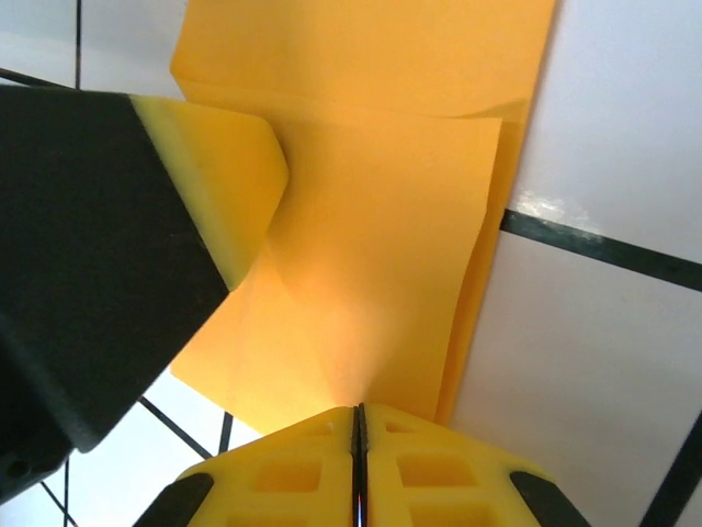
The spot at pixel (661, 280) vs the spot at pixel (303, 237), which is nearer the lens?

the spot at pixel (661, 280)

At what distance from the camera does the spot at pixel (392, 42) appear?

8.7 cm

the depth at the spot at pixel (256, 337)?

12.1 cm

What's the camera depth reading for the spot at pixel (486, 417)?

8.7 cm

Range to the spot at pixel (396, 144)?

8.9 cm

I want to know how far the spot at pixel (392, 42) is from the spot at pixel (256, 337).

8.1 cm

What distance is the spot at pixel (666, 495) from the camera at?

7.1 cm

